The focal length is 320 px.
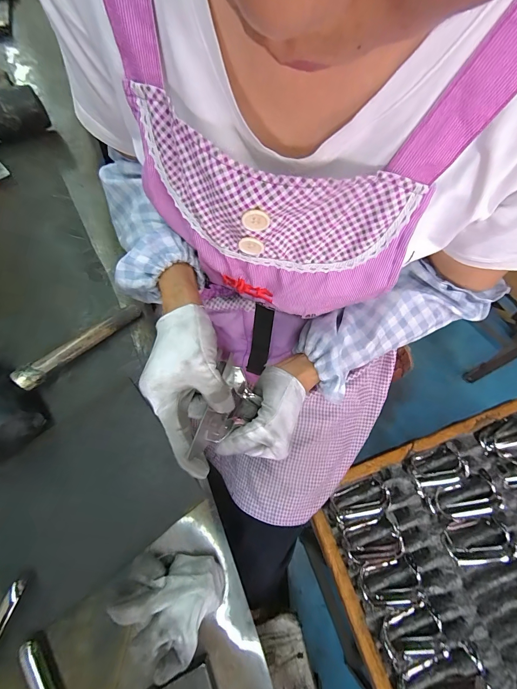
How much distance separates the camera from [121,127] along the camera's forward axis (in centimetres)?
28.3

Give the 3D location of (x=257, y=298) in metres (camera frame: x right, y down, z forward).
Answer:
(-0.001, -0.048, 0.327)

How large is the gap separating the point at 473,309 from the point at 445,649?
1.780 feet

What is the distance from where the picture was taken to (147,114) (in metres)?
0.216

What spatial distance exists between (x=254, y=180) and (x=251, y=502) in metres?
0.449

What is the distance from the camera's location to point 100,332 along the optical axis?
42.8 centimetres

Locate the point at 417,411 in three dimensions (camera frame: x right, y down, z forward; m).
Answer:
(0.629, 0.261, 1.235)

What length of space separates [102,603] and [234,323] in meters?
0.324

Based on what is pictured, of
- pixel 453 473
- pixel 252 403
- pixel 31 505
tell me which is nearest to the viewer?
pixel 252 403

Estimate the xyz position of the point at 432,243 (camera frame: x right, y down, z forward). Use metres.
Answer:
(0.137, -0.080, 0.243)

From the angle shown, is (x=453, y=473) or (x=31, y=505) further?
(x=453, y=473)

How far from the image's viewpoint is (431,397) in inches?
49.17

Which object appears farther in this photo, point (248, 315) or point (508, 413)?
point (508, 413)

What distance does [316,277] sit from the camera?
0.268 m

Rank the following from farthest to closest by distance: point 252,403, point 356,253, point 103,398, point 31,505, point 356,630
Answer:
point 356,630 > point 103,398 > point 31,505 > point 252,403 > point 356,253

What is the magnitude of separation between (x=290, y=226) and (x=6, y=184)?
607mm

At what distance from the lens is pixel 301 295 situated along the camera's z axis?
0.293 m

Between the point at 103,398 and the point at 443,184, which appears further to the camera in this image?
the point at 103,398

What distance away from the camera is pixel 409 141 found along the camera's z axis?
18.3 cm

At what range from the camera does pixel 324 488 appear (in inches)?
19.44

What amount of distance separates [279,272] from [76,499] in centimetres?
32.7

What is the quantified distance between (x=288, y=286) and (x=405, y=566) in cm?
59.2

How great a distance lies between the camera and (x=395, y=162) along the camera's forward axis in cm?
19.2
